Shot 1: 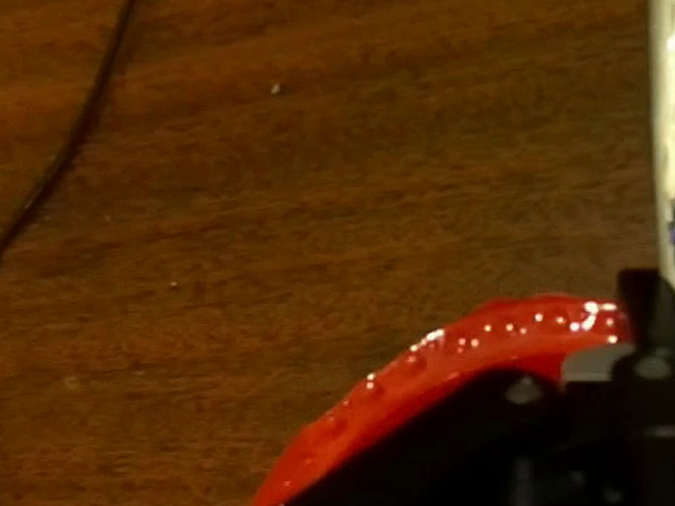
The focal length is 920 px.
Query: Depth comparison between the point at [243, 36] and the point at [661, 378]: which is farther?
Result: The point at [243, 36]
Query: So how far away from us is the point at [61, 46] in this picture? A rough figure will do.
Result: 0.32 meters
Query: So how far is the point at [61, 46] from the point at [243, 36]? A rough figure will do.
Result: 0.07 meters
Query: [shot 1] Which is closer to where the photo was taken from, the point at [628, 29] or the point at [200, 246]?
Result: The point at [628, 29]
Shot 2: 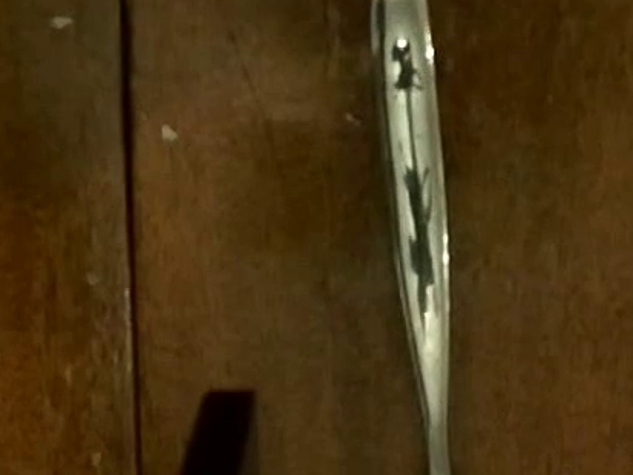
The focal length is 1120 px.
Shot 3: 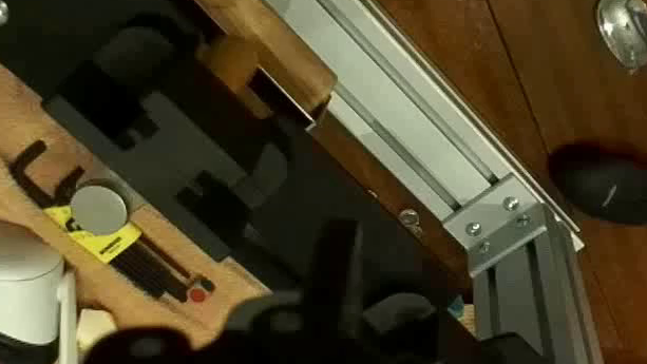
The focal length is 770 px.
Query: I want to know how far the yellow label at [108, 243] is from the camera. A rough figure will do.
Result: 0.71 meters
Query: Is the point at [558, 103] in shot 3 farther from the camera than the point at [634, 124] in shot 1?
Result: Yep
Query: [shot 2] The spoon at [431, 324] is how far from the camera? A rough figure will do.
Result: 0.31 meters
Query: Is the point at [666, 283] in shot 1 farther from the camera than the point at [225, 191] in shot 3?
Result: Nope
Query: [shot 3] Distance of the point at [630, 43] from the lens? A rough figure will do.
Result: 0.57 meters
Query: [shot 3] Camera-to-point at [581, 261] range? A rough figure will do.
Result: 0.70 meters
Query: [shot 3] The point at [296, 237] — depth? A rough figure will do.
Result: 0.39 meters
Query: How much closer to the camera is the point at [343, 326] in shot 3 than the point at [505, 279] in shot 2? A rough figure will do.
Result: 0.19 meters
